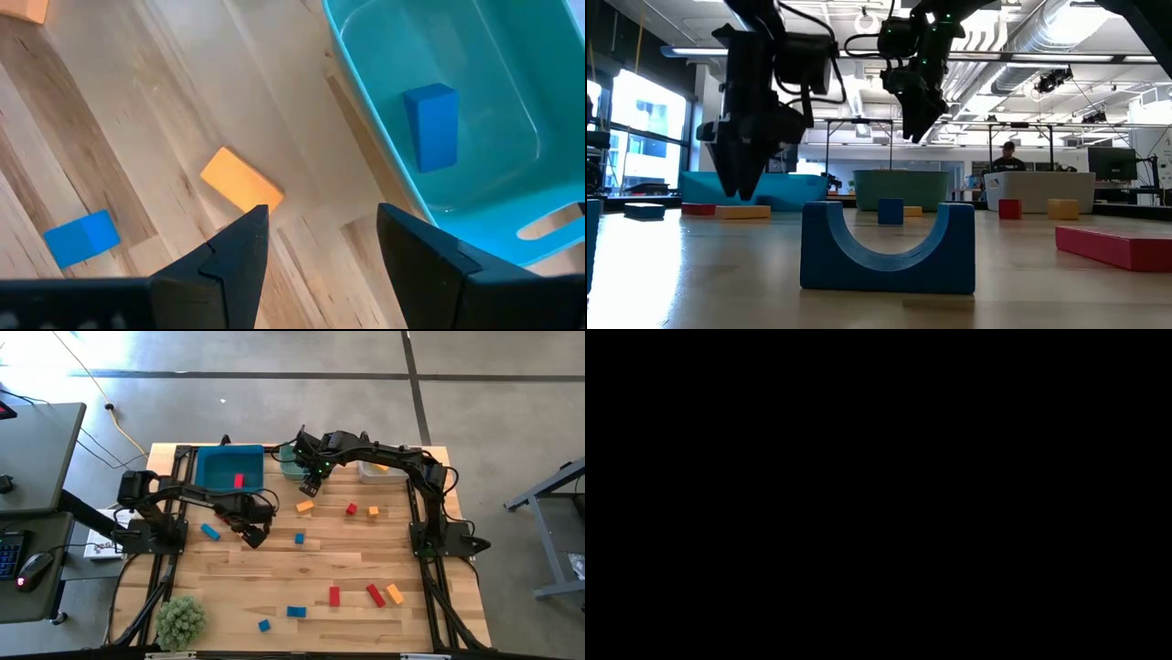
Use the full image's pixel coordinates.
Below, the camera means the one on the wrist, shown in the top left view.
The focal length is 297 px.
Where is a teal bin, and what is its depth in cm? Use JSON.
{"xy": [484, 73], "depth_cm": 23.3}
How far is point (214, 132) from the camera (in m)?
0.240
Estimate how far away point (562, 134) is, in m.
0.220
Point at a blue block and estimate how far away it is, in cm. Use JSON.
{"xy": [83, 237], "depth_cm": 21.4}
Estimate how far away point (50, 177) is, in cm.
24.0
